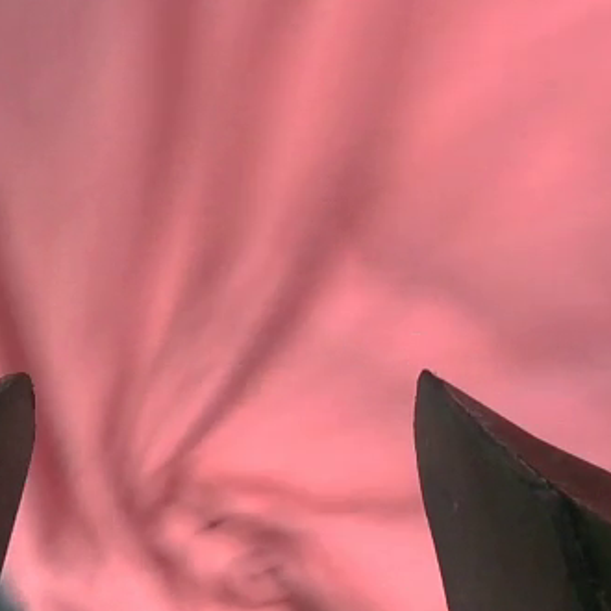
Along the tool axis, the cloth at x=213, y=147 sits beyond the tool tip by 4.0in.
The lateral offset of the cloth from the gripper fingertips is 0.2in left.
